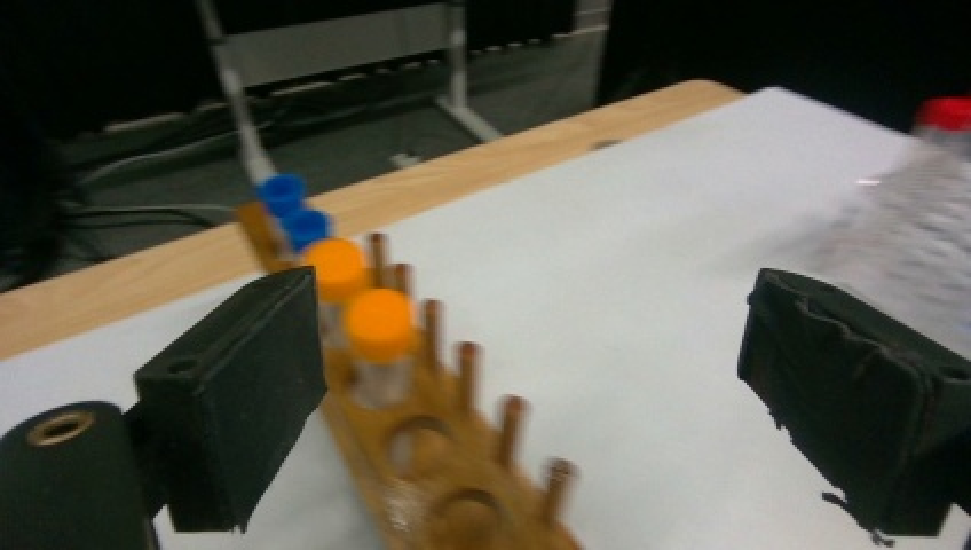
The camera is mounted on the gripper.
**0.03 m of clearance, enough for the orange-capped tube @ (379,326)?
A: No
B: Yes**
B

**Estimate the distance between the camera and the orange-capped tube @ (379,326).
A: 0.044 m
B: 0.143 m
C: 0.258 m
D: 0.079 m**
B

